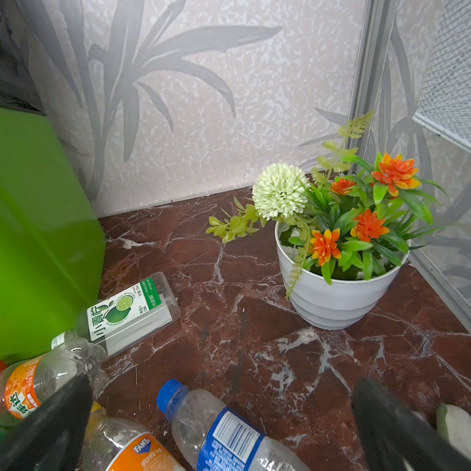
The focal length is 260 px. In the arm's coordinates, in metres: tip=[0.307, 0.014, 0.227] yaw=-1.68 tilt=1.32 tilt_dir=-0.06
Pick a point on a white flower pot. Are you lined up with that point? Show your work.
White flower pot: pixel (336, 293)
Spot straight below the gripper: below the picture
Gap right in the picture ≈ 0.092 m
Gap up in the picture ≈ 0.116 m
Picture right, in the arm's axes = (cos(yaw), sin(yaw)) = (cos(-1.68), sin(-1.68)) = (-0.109, -0.994)
Picture up, in the arm's axes = (-sin(yaw), cos(yaw)) = (0.994, -0.109)
Move = gap right * picture right + gap up * picture up = 0.092 * (-0.109, -0.994) + 0.116 * (0.994, -0.109) = (0.105, -0.104) m
New position = tip + move = (0.307, 0.014) + (0.105, -0.104) = (0.412, -0.090) m
Distance to move = sqrt(0.105^2 + (-0.104)^2) = 0.148 m
Lined up (within 0.02 m)? 0.148 >= 0.02, so no
